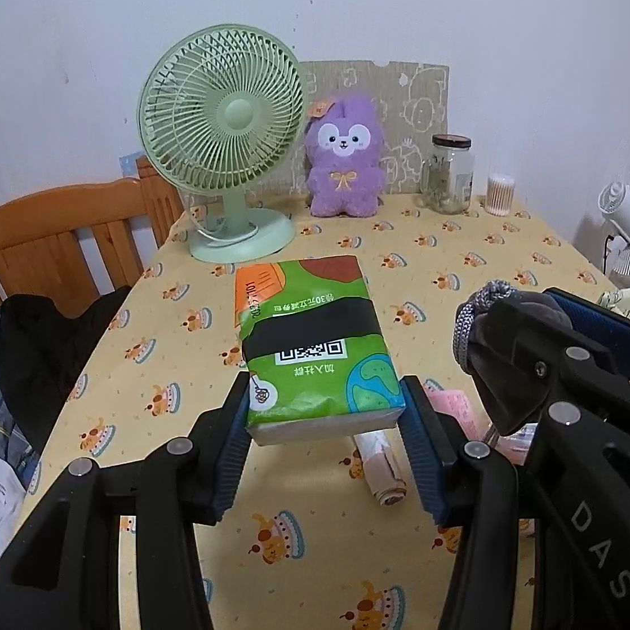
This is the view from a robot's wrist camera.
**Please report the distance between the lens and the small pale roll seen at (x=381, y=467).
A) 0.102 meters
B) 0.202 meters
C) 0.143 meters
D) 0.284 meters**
B) 0.202 meters

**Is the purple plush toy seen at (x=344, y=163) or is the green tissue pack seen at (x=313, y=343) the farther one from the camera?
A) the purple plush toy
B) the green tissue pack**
A) the purple plush toy

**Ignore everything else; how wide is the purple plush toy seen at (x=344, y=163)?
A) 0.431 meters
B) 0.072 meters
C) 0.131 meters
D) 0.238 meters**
C) 0.131 meters

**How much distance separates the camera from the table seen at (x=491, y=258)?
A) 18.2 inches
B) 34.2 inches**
A) 18.2 inches

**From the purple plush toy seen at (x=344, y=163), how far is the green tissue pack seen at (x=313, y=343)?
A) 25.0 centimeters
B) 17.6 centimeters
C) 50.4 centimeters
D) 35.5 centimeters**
C) 50.4 centimeters

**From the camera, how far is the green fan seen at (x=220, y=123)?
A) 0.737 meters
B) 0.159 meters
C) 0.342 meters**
C) 0.342 meters

